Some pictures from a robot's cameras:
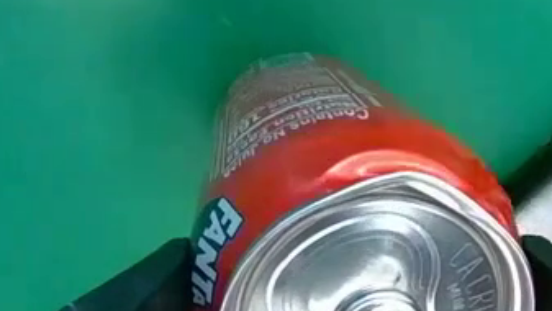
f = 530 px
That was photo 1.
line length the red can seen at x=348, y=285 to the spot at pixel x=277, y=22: 13cm
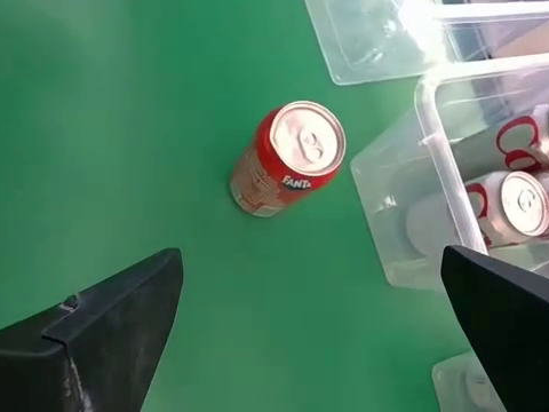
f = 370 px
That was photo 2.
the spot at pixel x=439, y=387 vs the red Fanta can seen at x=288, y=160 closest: The red Fanta can seen at x=288, y=160
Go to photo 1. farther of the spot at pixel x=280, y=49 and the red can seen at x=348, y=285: The spot at pixel x=280, y=49
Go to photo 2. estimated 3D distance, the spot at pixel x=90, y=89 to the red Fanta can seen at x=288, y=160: 21cm
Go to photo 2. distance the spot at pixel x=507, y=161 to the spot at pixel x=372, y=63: 19cm
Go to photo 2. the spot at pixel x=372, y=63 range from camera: 44cm
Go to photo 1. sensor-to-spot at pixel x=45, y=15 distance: 19cm
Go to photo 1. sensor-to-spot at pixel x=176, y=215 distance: 22cm
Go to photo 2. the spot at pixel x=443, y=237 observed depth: 28cm
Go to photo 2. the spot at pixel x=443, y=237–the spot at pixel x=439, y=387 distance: 19cm
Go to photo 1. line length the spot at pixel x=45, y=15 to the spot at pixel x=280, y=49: 8cm
